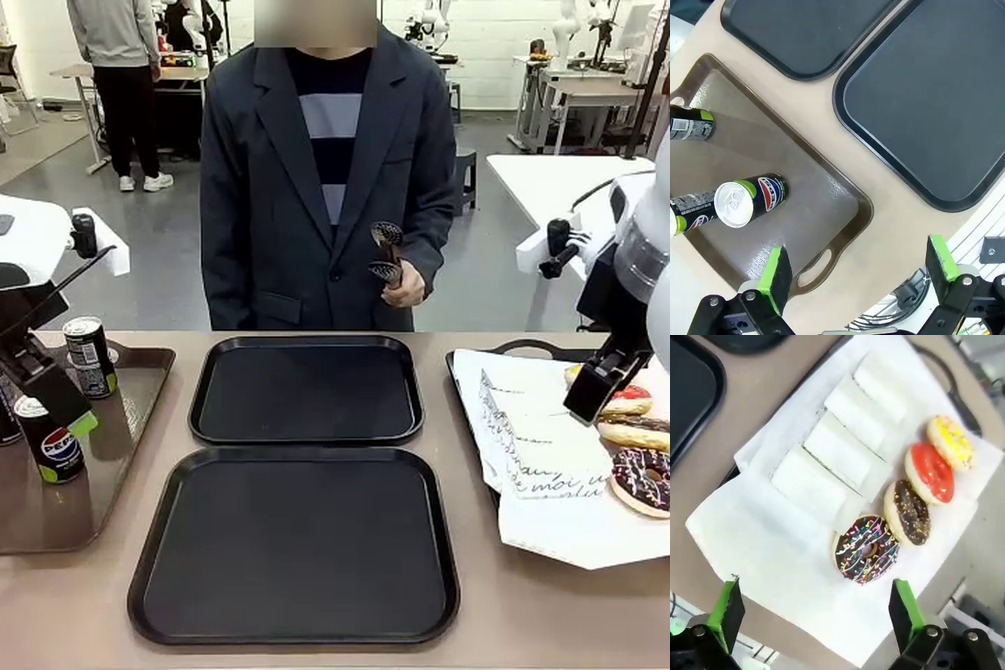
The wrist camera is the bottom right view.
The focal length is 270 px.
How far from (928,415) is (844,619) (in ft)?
1.112

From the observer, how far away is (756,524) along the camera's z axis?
1.056ft

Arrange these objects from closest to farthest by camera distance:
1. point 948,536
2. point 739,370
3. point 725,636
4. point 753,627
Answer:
point 725,636
point 739,370
point 753,627
point 948,536

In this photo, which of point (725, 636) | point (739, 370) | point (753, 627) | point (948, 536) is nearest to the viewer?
point (725, 636)

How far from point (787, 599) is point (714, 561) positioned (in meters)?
0.120

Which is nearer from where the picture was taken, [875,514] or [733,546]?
[733,546]

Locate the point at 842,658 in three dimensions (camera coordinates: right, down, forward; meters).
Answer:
(0.013, 0.257, 0.398)

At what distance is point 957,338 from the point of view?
134.3cm

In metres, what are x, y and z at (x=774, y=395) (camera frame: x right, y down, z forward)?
(-0.077, -0.136, 0.318)

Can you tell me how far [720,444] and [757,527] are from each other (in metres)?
0.111

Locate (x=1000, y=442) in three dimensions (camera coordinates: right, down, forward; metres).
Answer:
(0.342, -0.123, 0.488)

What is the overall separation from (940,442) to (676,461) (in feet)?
1.127

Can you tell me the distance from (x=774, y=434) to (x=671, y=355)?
177 mm

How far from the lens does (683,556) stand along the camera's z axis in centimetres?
29.9

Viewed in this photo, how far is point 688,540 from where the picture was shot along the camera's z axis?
300 millimetres

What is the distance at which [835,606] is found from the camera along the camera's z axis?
1.239 feet

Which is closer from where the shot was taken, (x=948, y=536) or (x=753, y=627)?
(x=753, y=627)

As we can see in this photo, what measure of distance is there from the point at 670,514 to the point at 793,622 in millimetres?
223

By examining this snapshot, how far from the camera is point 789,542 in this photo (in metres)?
0.342

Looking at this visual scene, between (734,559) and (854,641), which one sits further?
(854,641)

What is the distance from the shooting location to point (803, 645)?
1.223 ft

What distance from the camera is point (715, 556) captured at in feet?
0.921

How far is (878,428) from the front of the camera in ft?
1.171
